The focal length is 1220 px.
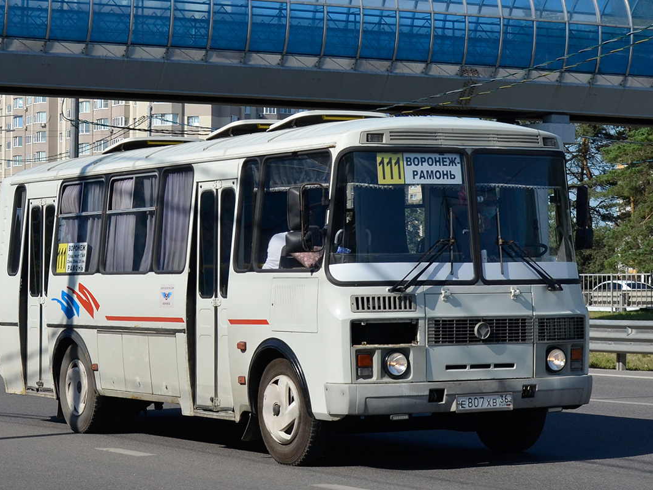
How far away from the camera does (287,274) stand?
371 inches

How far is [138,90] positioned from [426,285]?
23464 mm

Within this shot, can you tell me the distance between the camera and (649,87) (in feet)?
117

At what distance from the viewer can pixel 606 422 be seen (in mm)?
12151

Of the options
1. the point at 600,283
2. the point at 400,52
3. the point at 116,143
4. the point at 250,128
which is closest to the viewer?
the point at 250,128

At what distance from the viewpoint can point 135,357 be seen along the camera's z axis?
1144 cm

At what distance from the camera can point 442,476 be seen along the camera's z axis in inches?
344

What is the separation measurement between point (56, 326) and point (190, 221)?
9.31ft

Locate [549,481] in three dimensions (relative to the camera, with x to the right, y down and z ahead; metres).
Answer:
(1.56, 1.65, 8.52)

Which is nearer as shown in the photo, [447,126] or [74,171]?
[447,126]

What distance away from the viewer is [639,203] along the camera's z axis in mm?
58605

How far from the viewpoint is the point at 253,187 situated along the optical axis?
33.1ft

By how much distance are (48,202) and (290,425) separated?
17.4 feet

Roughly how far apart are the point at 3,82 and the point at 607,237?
111 ft

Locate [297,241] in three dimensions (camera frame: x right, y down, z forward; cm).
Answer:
(-21, -3, 905)

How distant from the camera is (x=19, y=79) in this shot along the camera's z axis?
98.4ft

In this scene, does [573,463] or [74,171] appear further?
[74,171]

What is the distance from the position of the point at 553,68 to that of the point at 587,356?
85.6 ft

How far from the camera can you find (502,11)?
34097 millimetres

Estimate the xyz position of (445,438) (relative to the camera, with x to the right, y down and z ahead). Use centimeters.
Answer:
(110, 178, 1125)

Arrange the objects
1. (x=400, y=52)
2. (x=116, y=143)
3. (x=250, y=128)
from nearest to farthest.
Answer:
(x=250, y=128)
(x=116, y=143)
(x=400, y=52)

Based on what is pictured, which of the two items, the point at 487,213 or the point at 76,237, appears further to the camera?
the point at 76,237

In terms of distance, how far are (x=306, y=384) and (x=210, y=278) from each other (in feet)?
6.09
